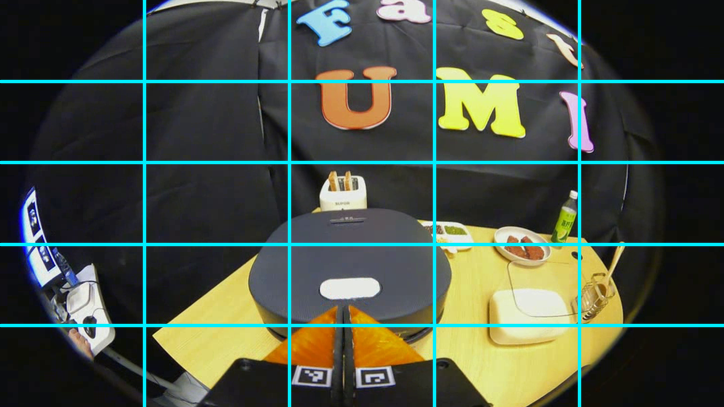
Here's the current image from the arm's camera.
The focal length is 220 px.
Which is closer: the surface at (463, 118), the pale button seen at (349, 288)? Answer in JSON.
{"result": "pale button seen at (349, 288)"}

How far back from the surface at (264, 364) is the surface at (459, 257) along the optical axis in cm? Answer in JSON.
{"result_cm": 42.8}

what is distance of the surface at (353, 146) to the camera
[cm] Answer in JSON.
{"result_cm": 76.9}

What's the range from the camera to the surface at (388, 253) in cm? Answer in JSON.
{"result_cm": 21.5}

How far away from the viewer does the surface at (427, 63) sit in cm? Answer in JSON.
{"result_cm": 59.4}

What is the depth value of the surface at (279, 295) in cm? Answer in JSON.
{"result_cm": 15.6}

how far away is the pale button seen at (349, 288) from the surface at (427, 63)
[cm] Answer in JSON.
{"result_cm": 82.6}

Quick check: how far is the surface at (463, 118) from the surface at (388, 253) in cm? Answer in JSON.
{"result_cm": 67.0}

